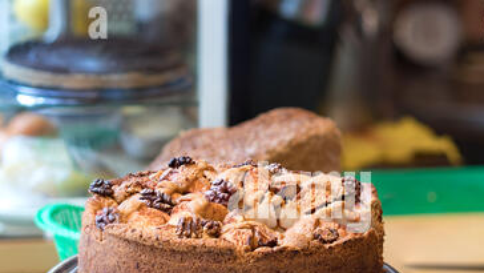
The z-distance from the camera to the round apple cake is 97 centimetres.
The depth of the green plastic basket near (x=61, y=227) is 119 centimetres.
